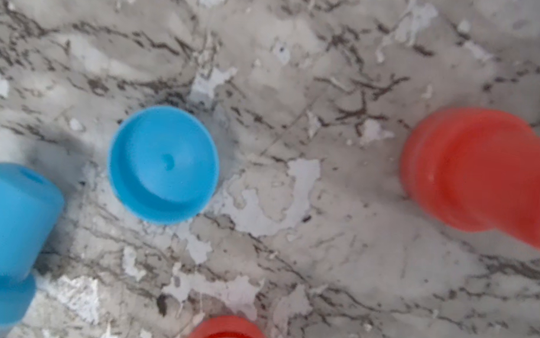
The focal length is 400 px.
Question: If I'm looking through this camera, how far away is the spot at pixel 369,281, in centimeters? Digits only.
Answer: 11.5

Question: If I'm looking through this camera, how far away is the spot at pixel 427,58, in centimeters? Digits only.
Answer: 10.6

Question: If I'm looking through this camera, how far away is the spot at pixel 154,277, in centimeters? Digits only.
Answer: 10.5

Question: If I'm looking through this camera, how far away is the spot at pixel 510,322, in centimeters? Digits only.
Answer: 12.4

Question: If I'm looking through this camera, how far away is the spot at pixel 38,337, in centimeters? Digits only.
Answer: 10.3

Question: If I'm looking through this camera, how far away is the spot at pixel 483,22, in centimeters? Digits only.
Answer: 10.6

